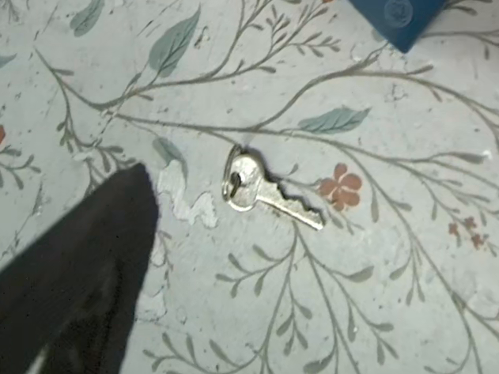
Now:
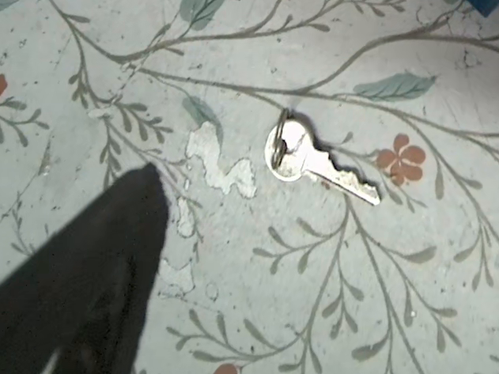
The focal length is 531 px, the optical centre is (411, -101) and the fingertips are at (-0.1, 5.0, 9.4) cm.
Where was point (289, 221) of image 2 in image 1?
[245, 248]
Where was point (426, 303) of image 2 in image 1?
[366, 319]
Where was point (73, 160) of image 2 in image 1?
[62, 199]
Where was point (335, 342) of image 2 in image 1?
[288, 359]
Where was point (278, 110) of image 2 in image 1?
[233, 146]
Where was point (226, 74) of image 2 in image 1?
[189, 116]
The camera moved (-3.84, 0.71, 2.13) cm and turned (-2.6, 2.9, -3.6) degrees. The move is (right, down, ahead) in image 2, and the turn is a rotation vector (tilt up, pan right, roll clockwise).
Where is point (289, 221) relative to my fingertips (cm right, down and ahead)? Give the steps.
Same point in image 1: (245, 248)
Lens distortion: small
Without the rotation = (245, 248) rotated by (2.6, -2.9, 3.6) degrees = (199, 209)
Shift in x = 199 - 289 = -90 px
Pixels from centre = 199 - 411 = -212 px
Depth = (focal length * move right - pixels from centre * move ahead) / shift = (531 * (-3.84) - (-212) * 2.13) / (-90) = (-2039.04 - (-451.56)) / (-90) = -1587.48 / (-90) = 17.6 cm
Right of the camera: about -4.1 cm
Down from the camera: about 10.0 cm
From the fingertips = (right, down, depth) - fingertips = (-4.1, 10.0, 17.6) - (-0.1, 5.0, 9.4) = (-4.0, 5.0, 8.2) cm
Between the fingers? no
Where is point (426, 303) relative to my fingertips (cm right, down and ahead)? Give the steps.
Same point in image 1: (366, 319)
Lens distortion: small
Without the rotation = (366, 319) rotated by (2.6, -2.9, 3.6) degrees = (316, 279)
Shift in x = 316 - 426 = -110 px
Pixels from centre = 316 - 411 = -95 px
Depth = (focal length * move right - pixels from centre * move ahead) / shift = (531 * (-3.84) - (-95) * 2.13) / (-110) = (-2039.04 - (-202.35)) / (-110) = -1836.69 / (-110) = 16.7 cm
Right of the camera: about 0.5 cm
Down from the camera: about 11.9 cm
From the fingertips = (right, down, depth) - fingertips = (0.5, 11.9, 16.7) - (-0.1, 5.0, 9.4) = (0.6, 6.9, 7.3) cm
Between the fingers? no
